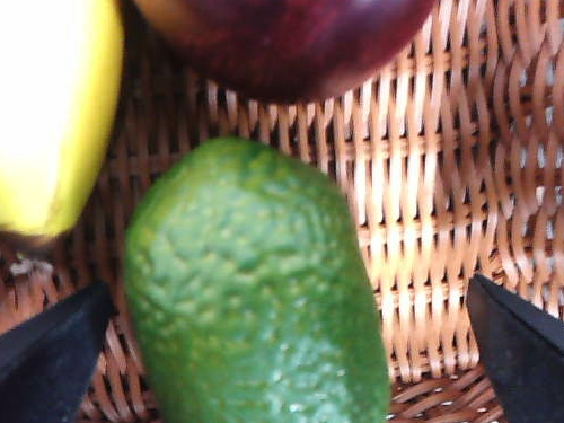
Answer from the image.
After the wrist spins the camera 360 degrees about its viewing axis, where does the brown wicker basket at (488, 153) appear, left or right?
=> right
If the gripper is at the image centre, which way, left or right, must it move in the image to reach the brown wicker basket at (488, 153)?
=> right
